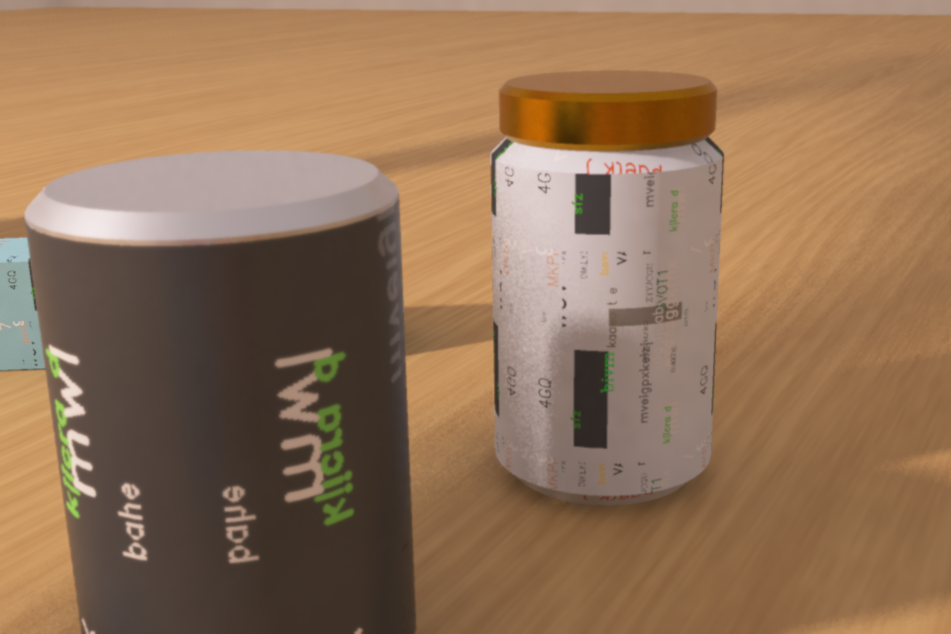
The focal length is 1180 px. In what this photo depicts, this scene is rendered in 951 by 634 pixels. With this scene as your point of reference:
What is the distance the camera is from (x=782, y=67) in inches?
58.17

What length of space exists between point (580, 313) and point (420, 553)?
77 mm

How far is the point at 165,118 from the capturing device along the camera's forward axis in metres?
1.14

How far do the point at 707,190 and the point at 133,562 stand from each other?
0.18 meters

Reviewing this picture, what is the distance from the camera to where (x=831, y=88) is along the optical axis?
1264mm

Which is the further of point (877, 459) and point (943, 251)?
point (943, 251)

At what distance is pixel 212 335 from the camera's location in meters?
0.21

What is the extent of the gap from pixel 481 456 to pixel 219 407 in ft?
0.55

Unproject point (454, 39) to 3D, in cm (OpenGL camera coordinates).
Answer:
(-3.7, 48.0, -203.8)

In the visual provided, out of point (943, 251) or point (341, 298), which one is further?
point (943, 251)

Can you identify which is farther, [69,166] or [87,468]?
[69,166]

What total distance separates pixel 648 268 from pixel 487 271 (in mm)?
274

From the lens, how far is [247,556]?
0.736ft

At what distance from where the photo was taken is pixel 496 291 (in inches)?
13.32

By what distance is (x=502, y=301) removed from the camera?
334 millimetres

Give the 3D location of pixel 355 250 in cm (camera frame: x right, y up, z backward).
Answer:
(-2.3, 1.3, -22.1)

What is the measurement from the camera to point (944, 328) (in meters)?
0.48
